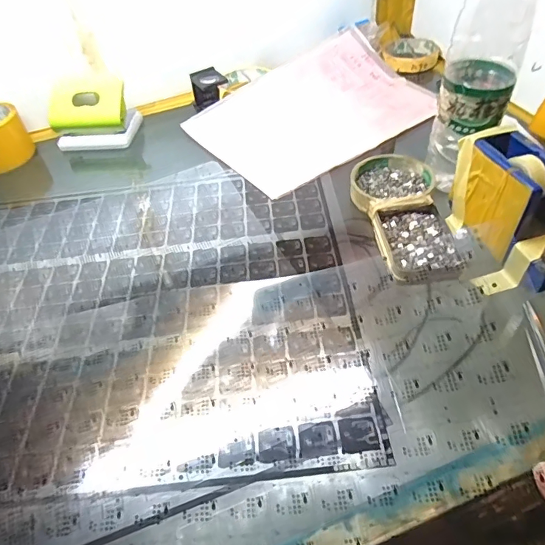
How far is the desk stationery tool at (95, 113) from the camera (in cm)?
58.5
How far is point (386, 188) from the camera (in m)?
0.440
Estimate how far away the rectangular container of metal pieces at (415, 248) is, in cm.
39.8
